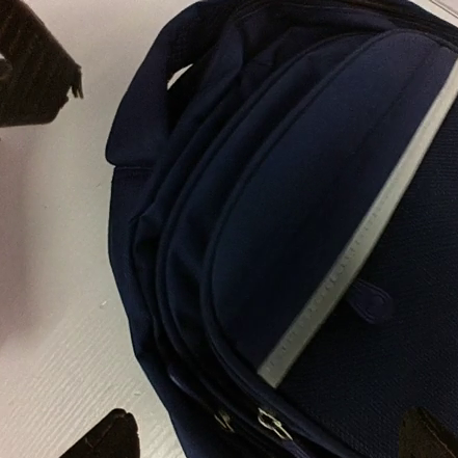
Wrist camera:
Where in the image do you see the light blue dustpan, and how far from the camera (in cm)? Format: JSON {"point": null, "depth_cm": null}
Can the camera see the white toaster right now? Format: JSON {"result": false}
